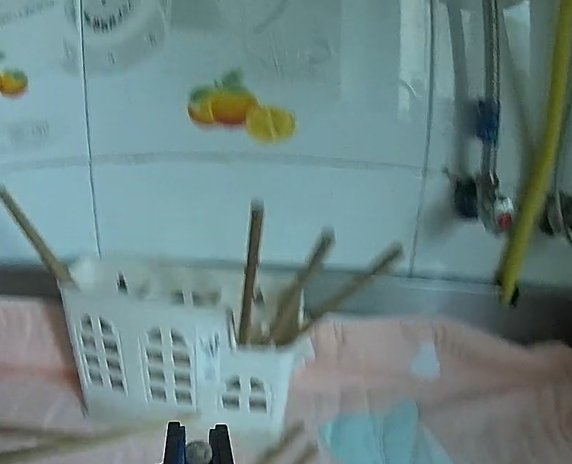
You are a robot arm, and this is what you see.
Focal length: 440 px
Depth estimate for the spot at pixel (483, 133), please.
about 393 mm
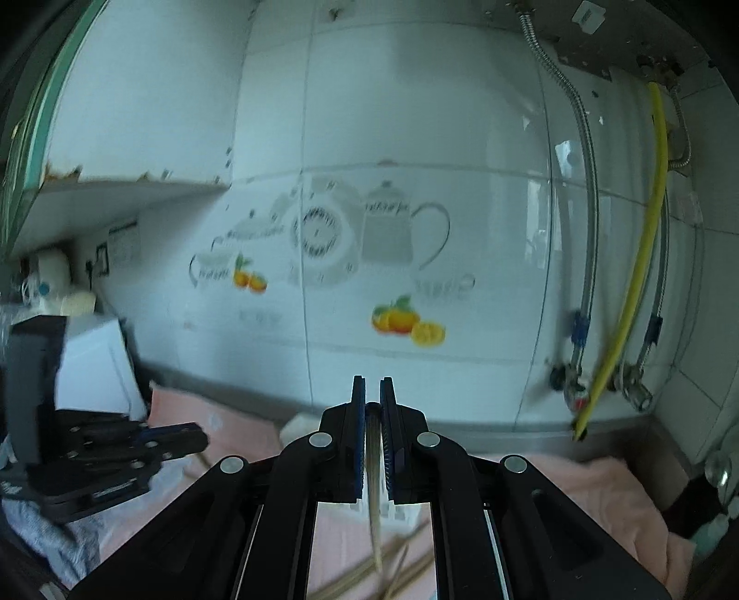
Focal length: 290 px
Depth estimate for the spot at pixel (495, 327), please.
about 348 mm
